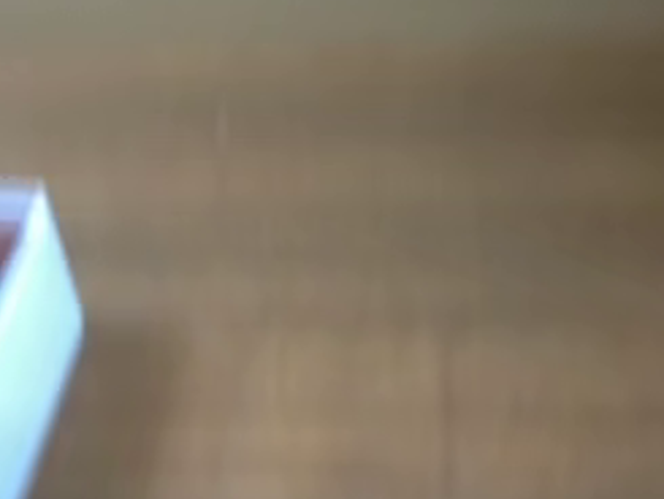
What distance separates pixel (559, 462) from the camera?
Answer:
around 41.5 cm
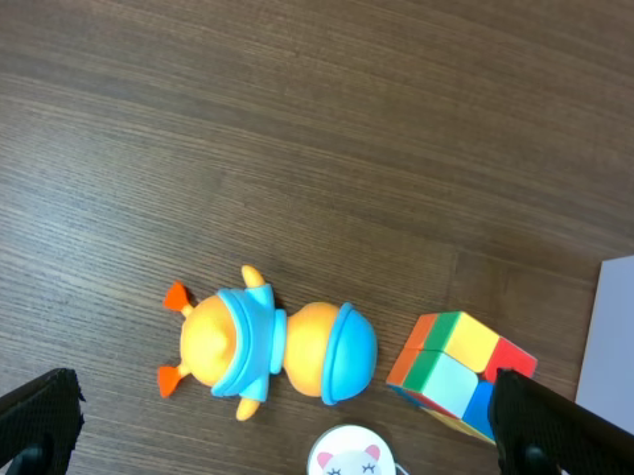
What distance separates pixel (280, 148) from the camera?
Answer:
around 28.9 cm
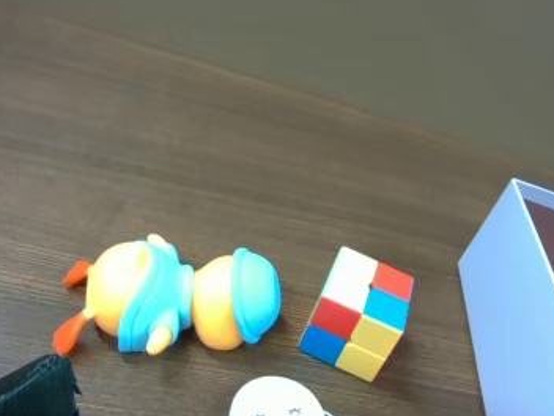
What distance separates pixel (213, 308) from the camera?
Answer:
around 27.9 cm
